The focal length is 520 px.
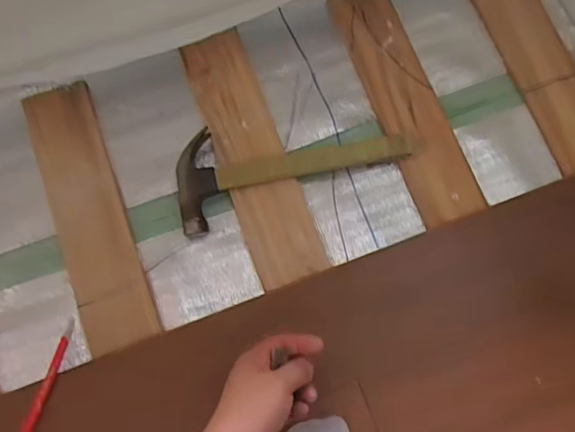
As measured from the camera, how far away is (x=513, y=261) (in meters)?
0.632

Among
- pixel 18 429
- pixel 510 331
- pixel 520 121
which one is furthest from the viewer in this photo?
pixel 520 121

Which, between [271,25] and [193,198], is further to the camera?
[271,25]

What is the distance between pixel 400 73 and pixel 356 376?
15.17 inches

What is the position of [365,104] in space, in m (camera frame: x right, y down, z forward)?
(0.102, -0.146, 0.685)

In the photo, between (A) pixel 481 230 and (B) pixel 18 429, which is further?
(A) pixel 481 230

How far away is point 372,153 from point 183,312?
297mm

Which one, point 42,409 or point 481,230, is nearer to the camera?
point 42,409

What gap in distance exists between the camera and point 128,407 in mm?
583

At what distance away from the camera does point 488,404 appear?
1.960 ft

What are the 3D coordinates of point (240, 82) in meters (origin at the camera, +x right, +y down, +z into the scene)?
(-0.061, -0.174, 0.683)

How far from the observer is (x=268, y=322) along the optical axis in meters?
0.597

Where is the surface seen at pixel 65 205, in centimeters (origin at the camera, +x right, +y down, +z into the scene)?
(-26.9, -1.2, 63.3)

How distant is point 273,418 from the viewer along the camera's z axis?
43.2 cm

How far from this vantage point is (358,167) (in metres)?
0.665

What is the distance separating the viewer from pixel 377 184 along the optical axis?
65.7cm

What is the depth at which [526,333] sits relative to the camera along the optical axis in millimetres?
614

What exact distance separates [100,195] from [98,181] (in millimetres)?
19

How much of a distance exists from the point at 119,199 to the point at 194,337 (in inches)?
7.65

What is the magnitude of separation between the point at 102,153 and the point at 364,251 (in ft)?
1.145

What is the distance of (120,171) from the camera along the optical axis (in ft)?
2.150

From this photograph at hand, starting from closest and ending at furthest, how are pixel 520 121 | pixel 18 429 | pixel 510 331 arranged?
pixel 18 429, pixel 510 331, pixel 520 121

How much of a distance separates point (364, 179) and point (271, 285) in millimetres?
177
